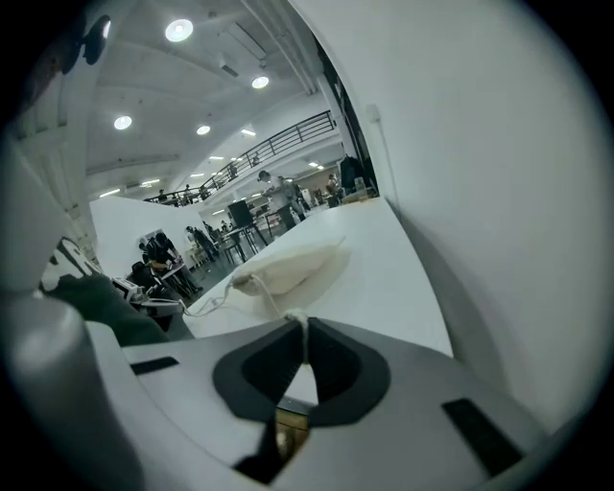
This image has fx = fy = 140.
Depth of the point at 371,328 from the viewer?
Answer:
0.18 m
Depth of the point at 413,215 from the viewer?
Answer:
0.55 m
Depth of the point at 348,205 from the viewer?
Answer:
1.14 m
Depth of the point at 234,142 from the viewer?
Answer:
5.80 m
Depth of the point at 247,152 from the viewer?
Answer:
6.07 m
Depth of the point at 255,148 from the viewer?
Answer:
5.98 m
